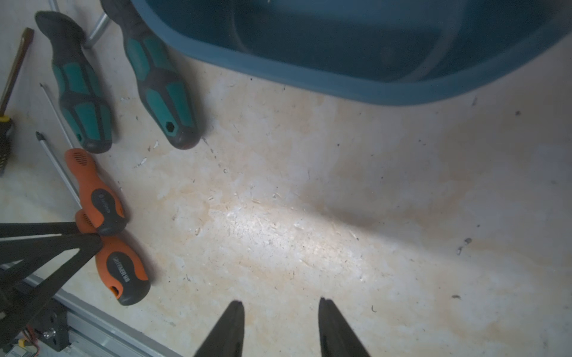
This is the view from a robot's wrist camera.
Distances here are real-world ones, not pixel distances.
**how far away is pixel (461, 161) from pixel (322, 340)
A rough figure will do.**
about 117mm

**Is pixel (57, 201) more in the foreground than pixel (461, 161)?**
nope

**Looking at this photo, is pixel (164, 32) farther from the camera than pixel (205, 167)?**
nope

**Tell me how far it is between pixel (236, 181) and pixel (205, 167). A rough figure will do.**
about 30mm

